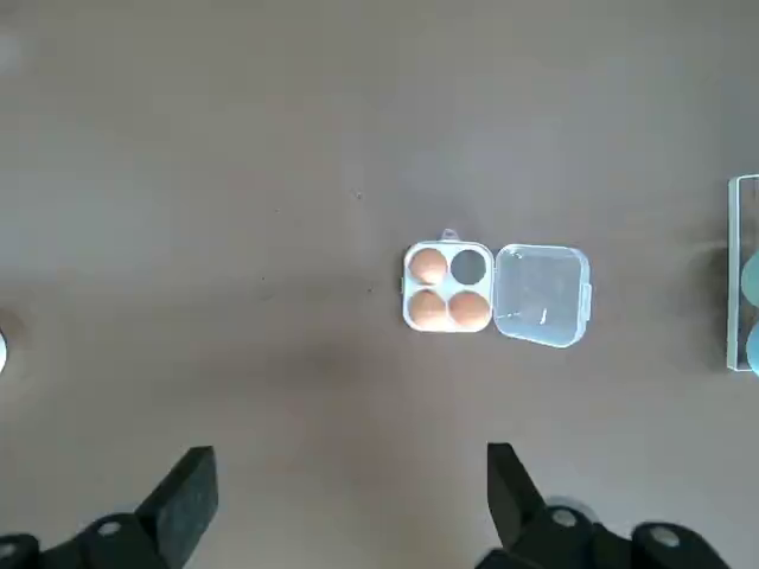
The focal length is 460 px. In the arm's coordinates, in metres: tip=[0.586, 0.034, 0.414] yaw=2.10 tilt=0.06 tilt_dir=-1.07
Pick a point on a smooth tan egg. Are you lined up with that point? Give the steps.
Smooth tan egg: pixel (428, 314)
Spot straight below the gripper: (393, 293)
Offset right in the picture ~ 0.040 m
Offset up in the picture ~ -0.019 m
Picture right, in the arm's axes = (cos(yaw), sin(yaw)) = (cos(2.10), sin(2.10)) = (-0.505, 0.863)
Picture up, in the arm's axes = (-sin(yaw), cos(yaw)) = (-0.863, -0.505)
Move = offset right * picture right + offset up * picture up = 0.040 * (-0.505, 0.863) + (-0.019) * (-0.863, -0.505) = (-0.004, 0.044) m
New position = tip + move = (0.586, 0.034) + (-0.004, 0.044) = (0.582, 0.078) m
Distance to move = sqrt((-0.004)**2 + 0.044**2) = 0.044 m
Lined up (within 0.02 m)? 0.044 >= 0.02, so no
